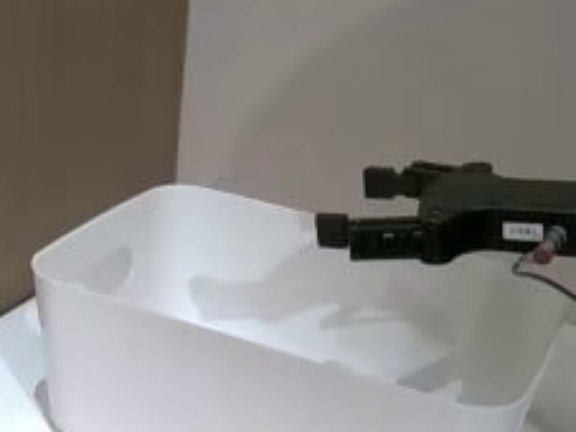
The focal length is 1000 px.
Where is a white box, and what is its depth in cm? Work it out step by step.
Location: (222, 351)
Edge pixels: (35, 263), (516, 431)
Span in pixels = √((516 - 35)² + (431 - 263)²) = 509 px
True span ≈ 29.2 cm
Depth = focal length · true span / span in pixels = 1000 · 29.2 / 509 = 57.4 cm
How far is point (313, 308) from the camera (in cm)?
71.2
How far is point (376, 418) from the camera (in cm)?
51.3
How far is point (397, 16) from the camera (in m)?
0.818
